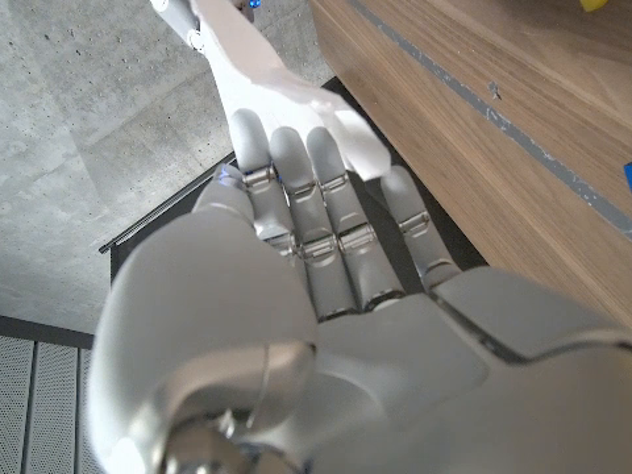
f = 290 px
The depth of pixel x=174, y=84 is 79 centimeters.
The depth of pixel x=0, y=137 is 70 centimeters.
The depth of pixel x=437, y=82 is 44 centimeters.
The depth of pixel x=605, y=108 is 26 centimeters.
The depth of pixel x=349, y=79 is 78 centimeters.
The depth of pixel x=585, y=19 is 24 centimeters.
